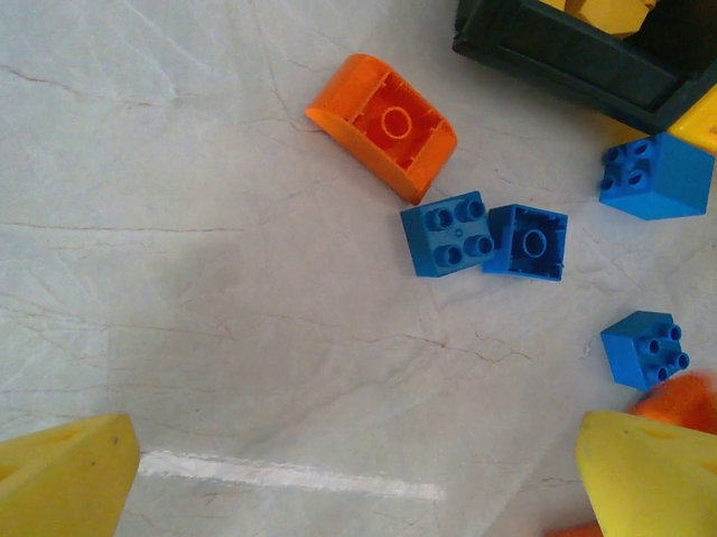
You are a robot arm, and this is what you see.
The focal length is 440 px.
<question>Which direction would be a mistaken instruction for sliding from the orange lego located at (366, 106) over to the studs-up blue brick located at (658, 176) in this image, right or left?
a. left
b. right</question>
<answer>a</answer>
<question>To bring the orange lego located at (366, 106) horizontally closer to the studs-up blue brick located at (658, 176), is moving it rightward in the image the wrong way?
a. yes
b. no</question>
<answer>b</answer>
